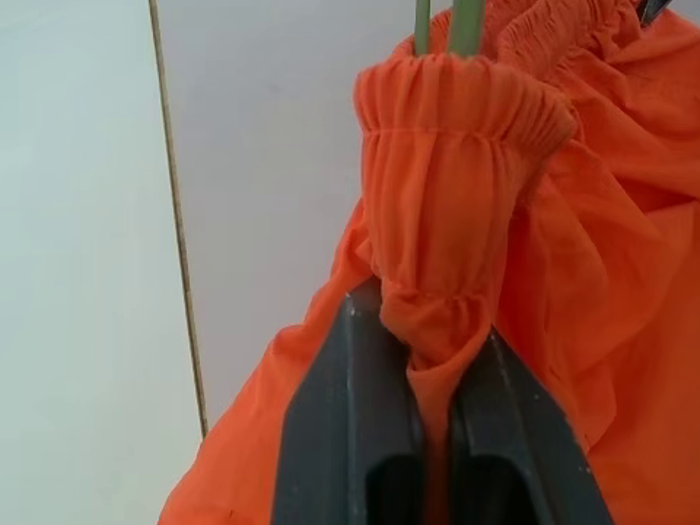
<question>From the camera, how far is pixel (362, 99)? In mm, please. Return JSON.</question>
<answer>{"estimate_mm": 70}</answer>
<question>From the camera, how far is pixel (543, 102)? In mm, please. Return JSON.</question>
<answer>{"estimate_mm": 66}</answer>
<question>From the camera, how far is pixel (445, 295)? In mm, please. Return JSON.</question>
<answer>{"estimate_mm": 67}</answer>
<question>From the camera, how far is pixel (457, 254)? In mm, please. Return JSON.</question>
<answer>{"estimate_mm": 66}</answer>
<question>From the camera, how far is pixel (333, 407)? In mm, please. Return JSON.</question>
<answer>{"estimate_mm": 64}</answer>
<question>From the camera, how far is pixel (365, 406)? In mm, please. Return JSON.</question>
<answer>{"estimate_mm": 63}</answer>
